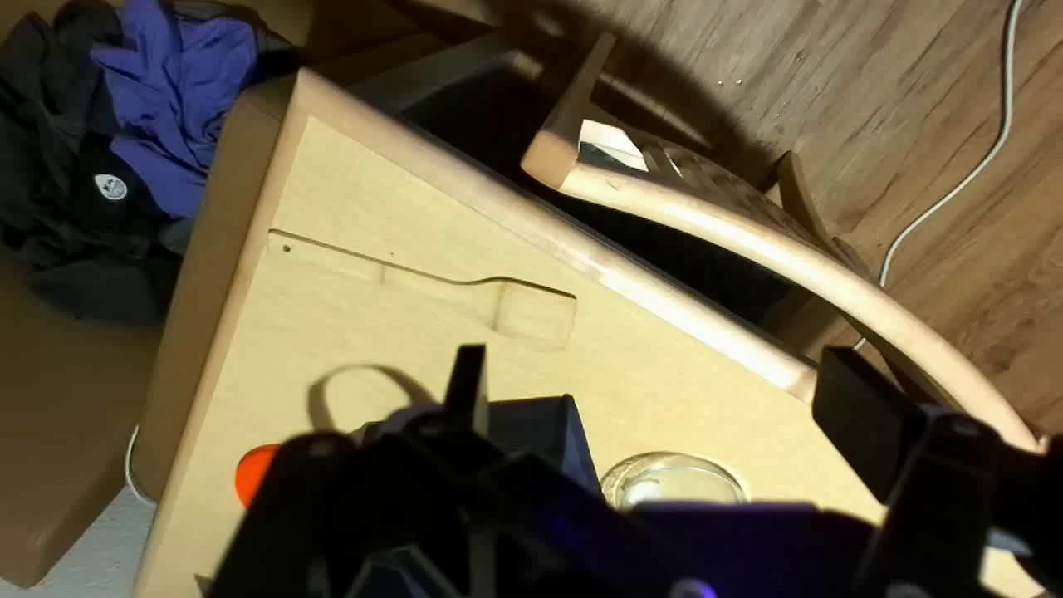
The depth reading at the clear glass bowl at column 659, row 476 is 654 mm.
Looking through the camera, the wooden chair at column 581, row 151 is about 431 mm away.
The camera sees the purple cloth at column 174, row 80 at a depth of 744 mm.
